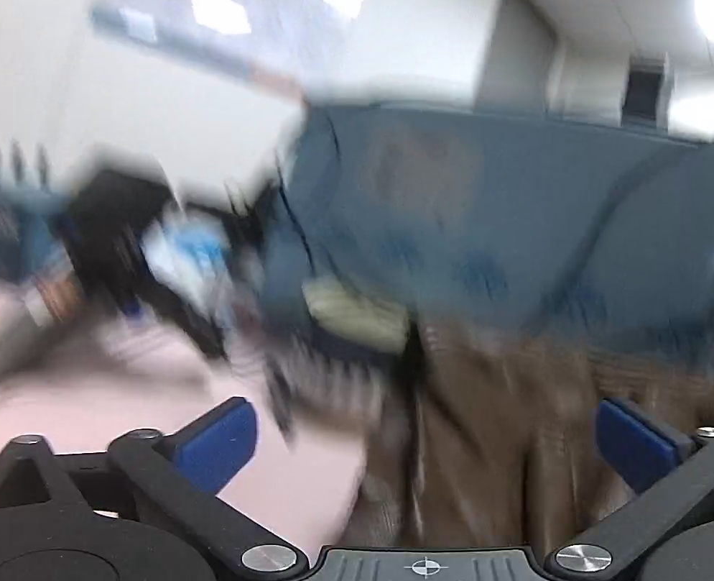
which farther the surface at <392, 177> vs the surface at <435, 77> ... the surface at <435, 77>
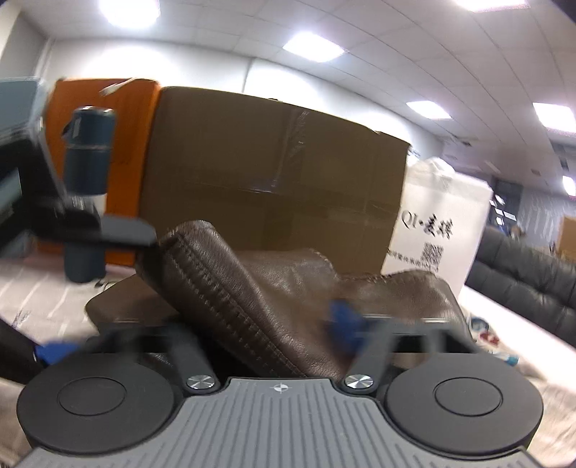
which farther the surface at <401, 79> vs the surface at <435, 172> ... the surface at <401, 79>
